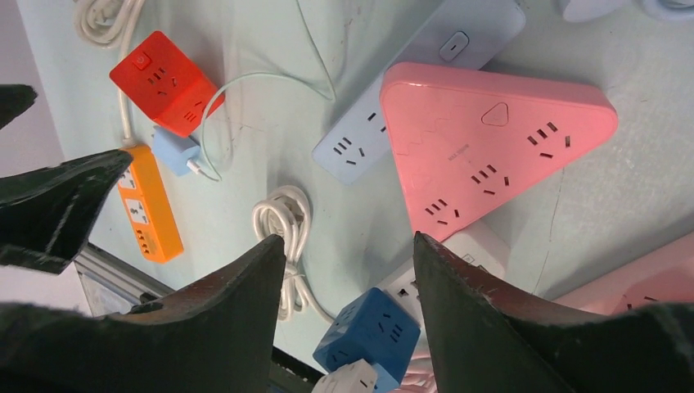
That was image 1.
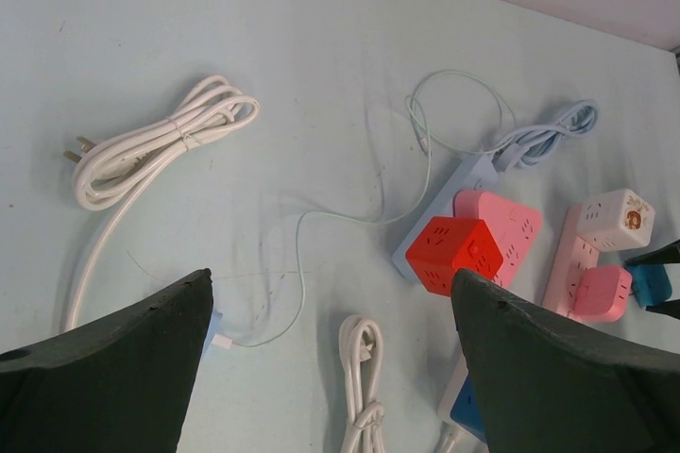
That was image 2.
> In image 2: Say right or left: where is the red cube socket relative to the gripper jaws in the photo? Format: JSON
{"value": "right"}
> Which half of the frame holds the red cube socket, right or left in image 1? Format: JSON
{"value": "left"}
